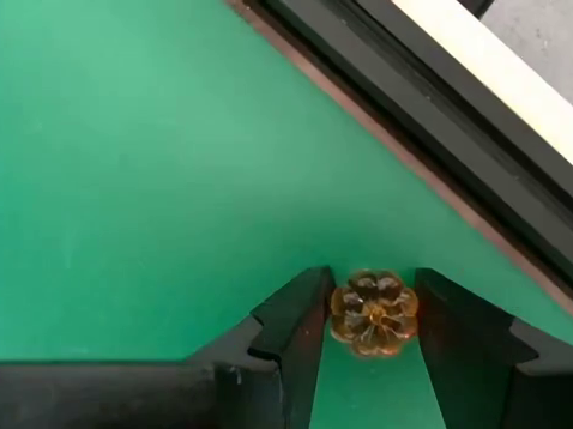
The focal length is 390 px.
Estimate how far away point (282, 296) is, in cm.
8.4
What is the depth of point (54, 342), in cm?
10.7
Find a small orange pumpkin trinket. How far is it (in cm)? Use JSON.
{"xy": [374, 306], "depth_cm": 9.9}
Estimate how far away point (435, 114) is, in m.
0.098
